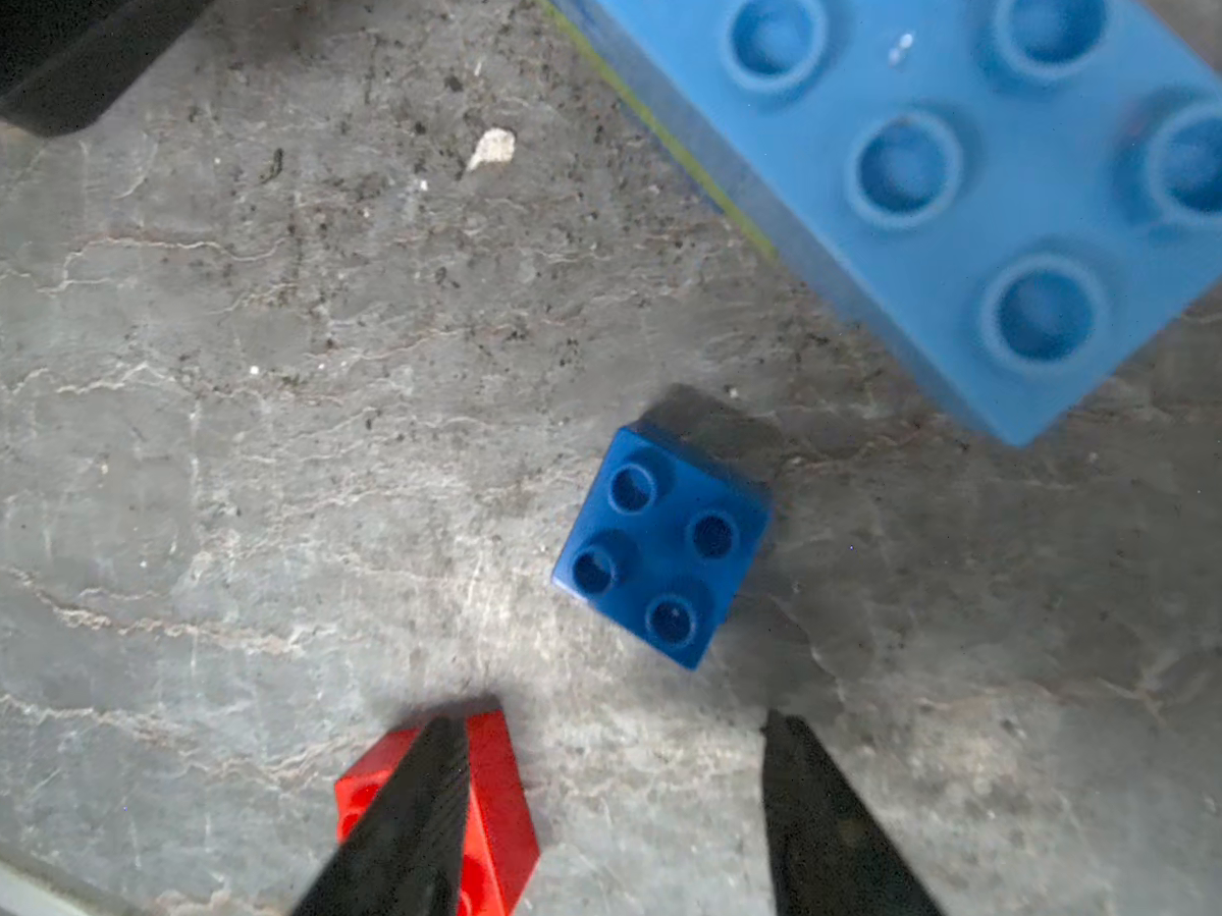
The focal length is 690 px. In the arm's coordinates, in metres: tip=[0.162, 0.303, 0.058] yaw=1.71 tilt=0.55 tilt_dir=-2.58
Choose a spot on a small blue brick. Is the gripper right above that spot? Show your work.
Small blue brick: pixel (670, 530)
Going straight down, the gripper lands at: (667, 666)
Gap right in the picture ≈ 0.000 m
Gap up in the picture ≈ 0.021 m
Picture right, in the arm's axes = (cos(yaw), sin(yaw)) = (cos(1.71), sin(1.71)) = (-0.139, 0.990)
Picture up, in the arm's axes = (-sin(yaw), cos(yaw)) = (-0.990, -0.139)
Move = gap right × picture right + gap up × picture up = 0.000 × (-0.139, 0.990) + 0.021 × (-0.990, -0.139) = (-0.021, -0.003) m
New position = tip + move = (0.162, 0.303) + (-0.021, -0.003) = (0.141, 0.300) m
Distance to move = √((-0.021)² + (-0.003)²) = 0.021 m
Lined up (within 0.02 m)? 0.021 ≥ 0.02, so no
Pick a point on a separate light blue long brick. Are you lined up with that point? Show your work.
Separate light blue long brick: pixel (981, 148)
Going straight down, the gripper lands at: (667, 666)
Gap right in the picture ≈ 0.039 m
Gap up in the picture ≈ 0.066 m
Picture right, in the arm's axes = (cos(yaw), sin(yaw)) = (cos(1.71), sin(1.71)) = (-0.139, 0.990)
Picture up, in the arm's axes = (-sin(yaw), cos(yaw)) = (-0.990, -0.139)
Move = gap right × picture right + gap up × picture up = 0.039 × (-0.139, 0.990) + 0.066 × (-0.990, -0.139) = (-0.071, 0.029) m
New position = tip + move = (0.162, 0.303) + (-0.071, 0.029) = (0.091, 0.332) m
Distance to move = √((-0.071)² + 0.029²) = 0.077 m
Lined up (within 0.02 m)? 0.077 ≥ 0.02, so no
